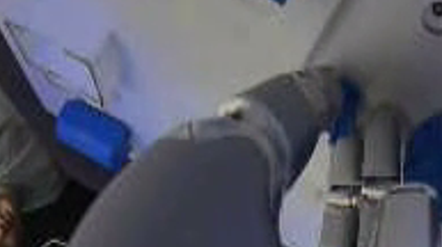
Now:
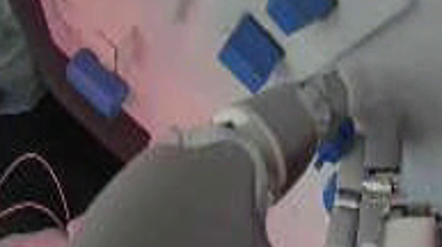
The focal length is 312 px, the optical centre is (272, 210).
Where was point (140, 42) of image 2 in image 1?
[123, 55]
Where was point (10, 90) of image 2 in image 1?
[31, 185]
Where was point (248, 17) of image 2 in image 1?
out of view
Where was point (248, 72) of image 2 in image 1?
out of view
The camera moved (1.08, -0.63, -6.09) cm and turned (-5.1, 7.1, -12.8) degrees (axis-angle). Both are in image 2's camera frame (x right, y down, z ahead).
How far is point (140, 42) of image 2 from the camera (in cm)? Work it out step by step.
Match in image 1: (123, 55)
Lens distortion: too large to triangulate
Estimated depth ≈ 19.6 cm
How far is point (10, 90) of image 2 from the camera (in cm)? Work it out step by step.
Match in image 1: (31, 185)
Lens distortion: too large to triangulate
Estimated depth ≈ 89.6 cm
